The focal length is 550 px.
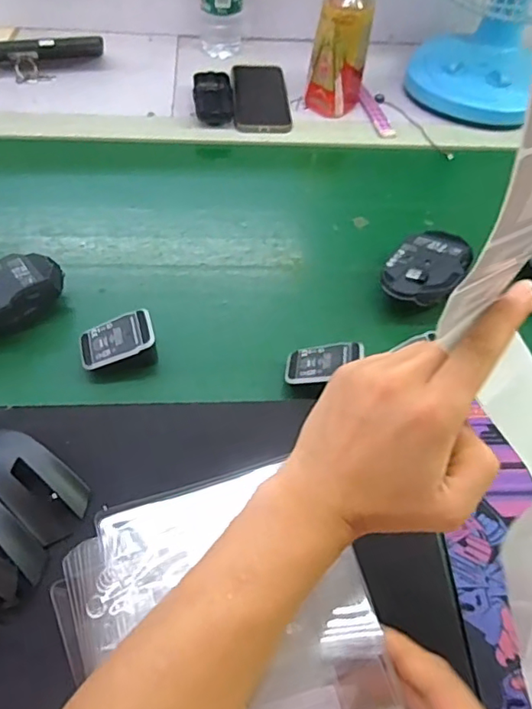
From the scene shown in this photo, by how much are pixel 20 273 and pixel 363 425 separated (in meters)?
0.384

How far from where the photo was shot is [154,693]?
0.246m

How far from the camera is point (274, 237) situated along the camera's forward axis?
2.052ft

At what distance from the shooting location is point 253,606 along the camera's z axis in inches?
10.34

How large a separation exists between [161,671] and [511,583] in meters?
0.231

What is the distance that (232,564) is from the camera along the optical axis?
0.901 feet

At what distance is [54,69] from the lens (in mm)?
754

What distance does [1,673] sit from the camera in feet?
1.417

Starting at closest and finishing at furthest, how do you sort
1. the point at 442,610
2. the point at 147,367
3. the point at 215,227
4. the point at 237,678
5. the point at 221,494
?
1. the point at 237,678
2. the point at 221,494
3. the point at 442,610
4. the point at 147,367
5. the point at 215,227

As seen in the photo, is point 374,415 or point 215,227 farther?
point 215,227

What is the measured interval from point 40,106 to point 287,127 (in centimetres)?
33.1

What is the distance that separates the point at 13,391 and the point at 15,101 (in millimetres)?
452

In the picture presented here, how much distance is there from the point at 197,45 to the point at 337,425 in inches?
30.01

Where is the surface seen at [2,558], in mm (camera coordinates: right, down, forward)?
(-187, 144, 386)

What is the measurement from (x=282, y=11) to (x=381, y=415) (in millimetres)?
786

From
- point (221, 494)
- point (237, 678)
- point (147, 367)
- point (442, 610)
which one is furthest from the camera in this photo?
point (147, 367)

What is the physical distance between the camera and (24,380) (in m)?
0.487

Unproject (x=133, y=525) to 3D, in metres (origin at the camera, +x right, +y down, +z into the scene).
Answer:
(-0.086, 0.110, 0.358)

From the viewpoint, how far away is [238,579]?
10.57 inches

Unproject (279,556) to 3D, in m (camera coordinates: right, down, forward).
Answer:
(0.006, 0.097, 0.271)

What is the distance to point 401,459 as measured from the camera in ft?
0.876

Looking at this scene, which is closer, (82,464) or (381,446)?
(381,446)

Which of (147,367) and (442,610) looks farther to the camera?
(147,367)
